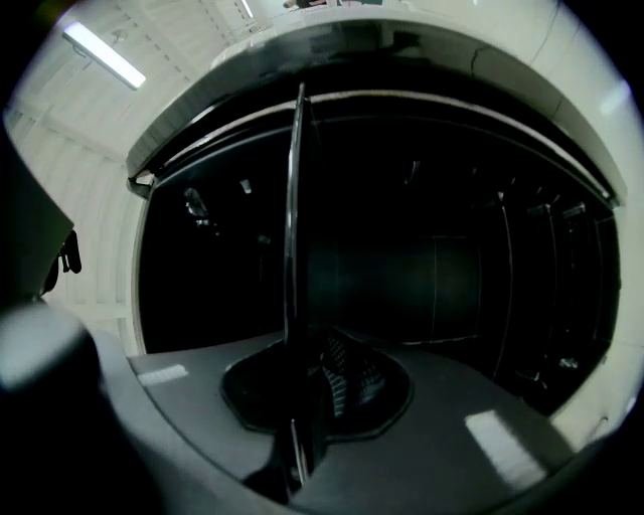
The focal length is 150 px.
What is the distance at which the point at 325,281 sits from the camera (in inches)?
15.46

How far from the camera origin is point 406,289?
0.35 meters

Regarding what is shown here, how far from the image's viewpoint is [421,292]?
34.3 centimetres

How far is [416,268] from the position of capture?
35.1cm

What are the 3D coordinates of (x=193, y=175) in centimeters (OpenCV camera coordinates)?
(-15.4, -9.4, 13.7)

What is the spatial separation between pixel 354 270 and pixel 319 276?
0.305 ft

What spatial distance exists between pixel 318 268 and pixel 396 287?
20.8cm

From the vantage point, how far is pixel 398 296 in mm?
353

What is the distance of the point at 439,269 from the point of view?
33.9 centimetres

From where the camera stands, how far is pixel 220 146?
0.11 meters

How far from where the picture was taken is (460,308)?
31.3cm

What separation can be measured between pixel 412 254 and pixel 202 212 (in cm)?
44.1

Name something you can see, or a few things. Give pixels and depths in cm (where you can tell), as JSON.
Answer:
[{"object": "fridge", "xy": [433, 250], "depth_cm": 34.6}, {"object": "shelf", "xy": [295, 231]}]

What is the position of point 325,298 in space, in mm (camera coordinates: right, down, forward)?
(6, 115, 389)

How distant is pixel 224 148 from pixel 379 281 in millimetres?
385
